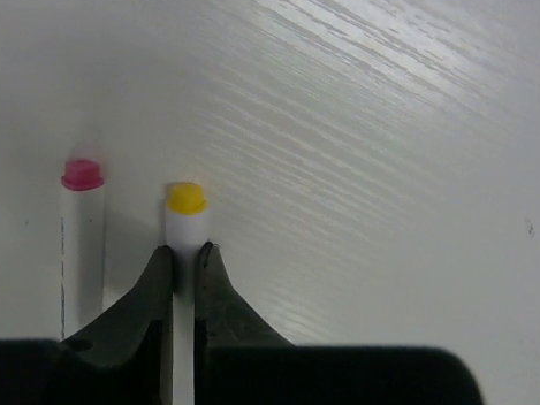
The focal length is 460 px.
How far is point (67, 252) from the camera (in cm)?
14.4
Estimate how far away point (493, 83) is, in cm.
14.0
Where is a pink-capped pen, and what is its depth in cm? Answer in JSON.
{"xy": [80, 252], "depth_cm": 14.4}
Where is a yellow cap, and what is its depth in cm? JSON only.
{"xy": [187, 197], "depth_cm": 14.2}
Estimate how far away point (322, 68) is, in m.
0.14
